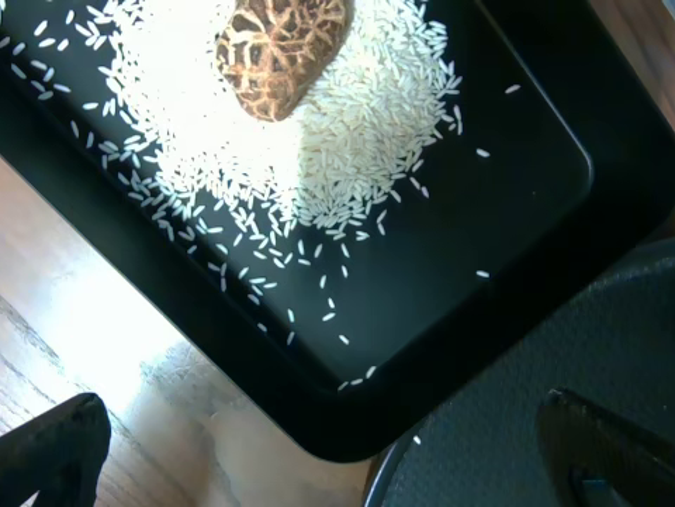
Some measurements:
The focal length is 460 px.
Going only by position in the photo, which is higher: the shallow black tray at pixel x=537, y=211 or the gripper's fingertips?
the shallow black tray at pixel x=537, y=211

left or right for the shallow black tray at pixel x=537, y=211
right

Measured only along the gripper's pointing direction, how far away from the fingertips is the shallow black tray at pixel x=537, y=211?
12.8 cm

